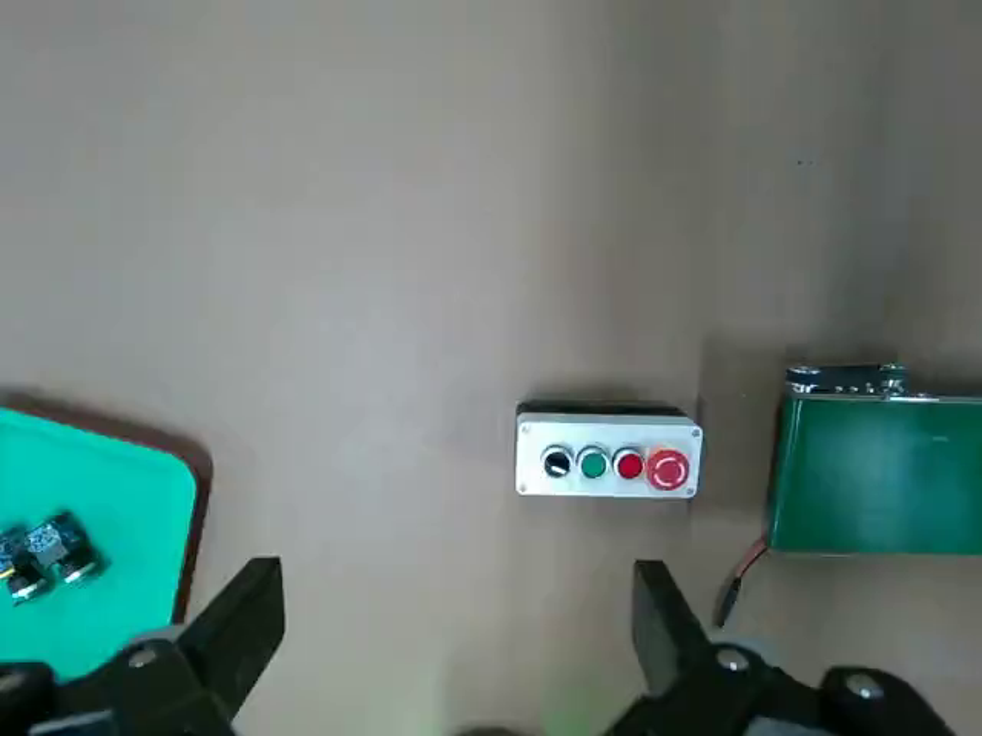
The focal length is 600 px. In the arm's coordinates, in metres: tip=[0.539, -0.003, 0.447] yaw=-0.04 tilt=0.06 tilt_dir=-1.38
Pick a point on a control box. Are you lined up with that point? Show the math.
Control box: pixel (609, 454)
Going straight down, the gripper lands at: (487, 346)
Offset right in the image ~ 0.114 m
Offset up in the image ~ -0.092 m
Image right, in the arm's axes = (cos(yaw), sin(yaw)) = (cos(-0.04), sin(-0.04)) = (0.999, -0.040)
Image up, in the arm's axes = (-sin(yaw), cos(yaw)) = (0.040, 0.999)
Move = offset right * image right + offset up * image up = 0.114 * (0.999, -0.040) + (-0.092) * (0.040, 0.999) = (0.110, -0.096) m
New position = tip + move = (0.539, -0.003) + (0.110, -0.096) = (0.649, -0.099) m
Distance to move = sqrt(0.110**2 + (-0.096)**2) = 0.146 m
Lined up (within 0.02 m)? 0.146 >= 0.02, so no
